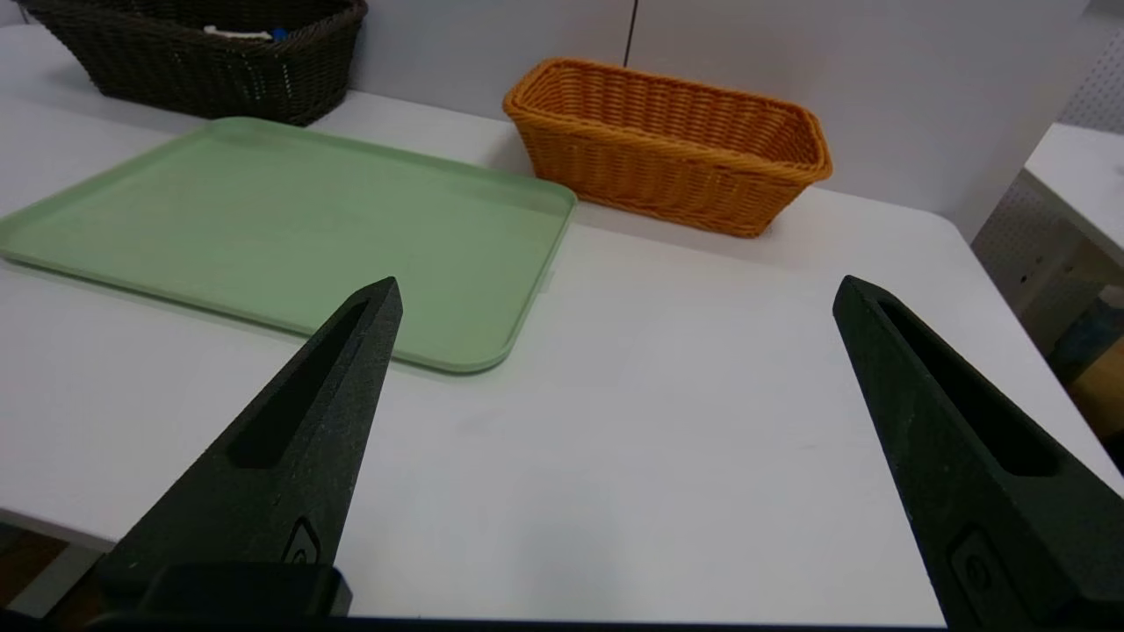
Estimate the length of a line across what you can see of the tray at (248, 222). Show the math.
Actual size ≈ 37.5 cm
Edges: (92, 178), (537, 286)
Size in pixels = √((537 − 92)² + (286 − 178)²) = 458 px
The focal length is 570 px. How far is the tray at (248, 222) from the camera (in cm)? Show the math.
Distance = focal length × actual size / size in pixels = 570 × 37.5 / 458 = 46.7 cm
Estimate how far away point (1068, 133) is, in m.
0.972
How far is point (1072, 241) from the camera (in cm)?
83.3
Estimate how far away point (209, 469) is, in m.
0.071
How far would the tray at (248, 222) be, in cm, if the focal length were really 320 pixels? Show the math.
Distance = focal length × actual size / size in pixels = 320 × 37.5 / 458 = 26.2 cm
